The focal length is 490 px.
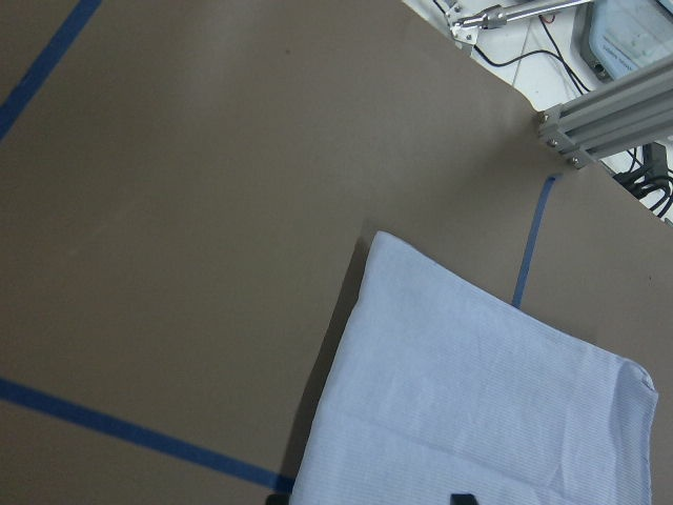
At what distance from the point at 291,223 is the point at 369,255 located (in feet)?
0.209

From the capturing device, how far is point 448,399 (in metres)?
0.382

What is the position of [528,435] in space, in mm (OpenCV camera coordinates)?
(164, 154, 419)

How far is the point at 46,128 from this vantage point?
0.912 ft

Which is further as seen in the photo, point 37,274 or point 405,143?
point 405,143

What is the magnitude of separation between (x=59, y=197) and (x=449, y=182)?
0.294 metres

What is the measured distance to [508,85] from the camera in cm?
47.5

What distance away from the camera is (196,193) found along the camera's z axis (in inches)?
12.36

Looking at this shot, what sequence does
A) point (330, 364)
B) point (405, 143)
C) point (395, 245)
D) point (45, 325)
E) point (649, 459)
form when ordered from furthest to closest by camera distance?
1. point (649, 459)
2. point (405, 143)
3. point (395, 245)
4. point (330, 364)
5. point (45, 325)

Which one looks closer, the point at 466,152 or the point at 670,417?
the point at 466,152

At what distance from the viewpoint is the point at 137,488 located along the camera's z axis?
27.3 cm

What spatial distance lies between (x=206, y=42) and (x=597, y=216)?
0.420 metres

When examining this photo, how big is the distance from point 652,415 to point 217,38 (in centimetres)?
54.1

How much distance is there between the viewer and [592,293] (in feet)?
1.619

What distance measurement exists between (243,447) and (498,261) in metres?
0.268

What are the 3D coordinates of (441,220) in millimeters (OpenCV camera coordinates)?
(87, -29, 411)

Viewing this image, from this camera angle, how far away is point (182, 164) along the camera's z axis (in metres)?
0.312

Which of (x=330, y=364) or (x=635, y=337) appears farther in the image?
(x=635, y=337)

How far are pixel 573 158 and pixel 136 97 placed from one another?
16.08 inches

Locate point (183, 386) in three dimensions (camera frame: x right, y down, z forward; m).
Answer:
(-0.092, 0.079, 0.293)

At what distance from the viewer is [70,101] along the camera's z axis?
286 millimetres

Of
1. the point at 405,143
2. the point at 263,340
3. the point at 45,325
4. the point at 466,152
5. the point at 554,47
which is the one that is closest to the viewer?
the point at 45,325

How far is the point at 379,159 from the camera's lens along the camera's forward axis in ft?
1.272
